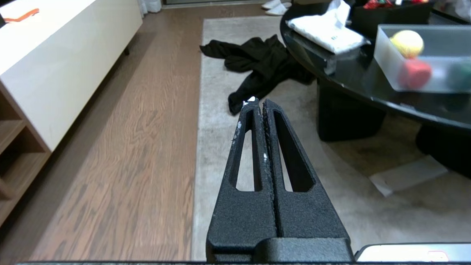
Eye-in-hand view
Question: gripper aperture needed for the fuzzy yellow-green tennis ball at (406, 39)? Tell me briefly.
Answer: 5.3 centimetres or so.

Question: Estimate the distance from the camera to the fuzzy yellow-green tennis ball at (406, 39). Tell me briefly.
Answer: Estimated at 54.7 centimetres.

